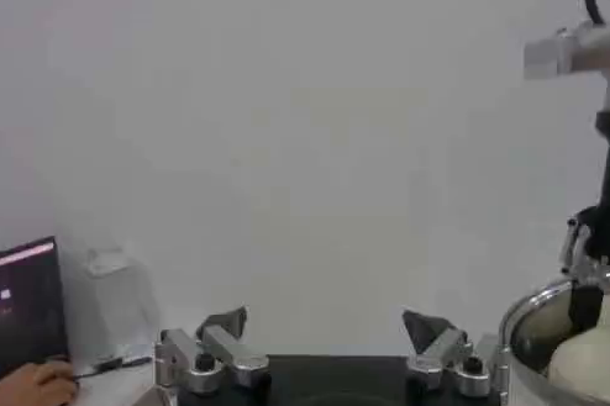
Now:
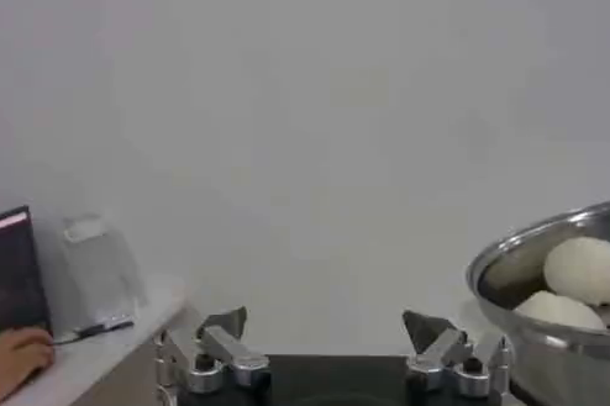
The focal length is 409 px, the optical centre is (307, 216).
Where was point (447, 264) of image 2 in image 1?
[470, 308]
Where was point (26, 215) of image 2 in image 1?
[53, 245]
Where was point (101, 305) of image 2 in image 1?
[121, 339]
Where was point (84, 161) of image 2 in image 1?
[111, 194]
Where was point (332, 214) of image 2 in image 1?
[354, 253]
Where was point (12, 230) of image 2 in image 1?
[39, 259]
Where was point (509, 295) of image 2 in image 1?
[539, 350]
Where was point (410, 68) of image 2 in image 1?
[434, 113]
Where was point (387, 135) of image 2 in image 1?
[410, 177]
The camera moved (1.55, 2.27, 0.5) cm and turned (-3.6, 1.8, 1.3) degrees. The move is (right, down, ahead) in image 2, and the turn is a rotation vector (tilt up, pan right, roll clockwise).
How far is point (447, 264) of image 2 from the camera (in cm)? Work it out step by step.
In image 1: (470, 308)
Lens distortion: small
Corrected for the turn = (470, 308) rotated by (3.6, -1.8, -1.3) degrees = (455, 277)
Shift in y = 277 - 264 = 13 px
Pixels from centre = 277 - 216 = 61 px
Depth = (focal length * move down - pixels from centre * move ahead) / shift = (409 * 2.27 - 61 * 0.5) / 13 = (928.43 - 30.5) / 13 = 897.93 / 13 = 69.1 cm
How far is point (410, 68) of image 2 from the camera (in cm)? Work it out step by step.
In image 1: (434, 113)
Lens distortion: small
Corrected for the turn = (434, 113) rotated by (3.6, -1.8, -1.3) degrees = (420, 84)
Shift in y = 84 - 68 = 16 px
Pixels from centre = 84 - 216 = -132 px
Depth = (focal length * move down - pixels from centre * move ahead) / shift = (409 * 2.27 - (-132) * 0.5) / 16 = (928.43 - (-66)) / 16 = 994.43 / 16 = 62.2 cm
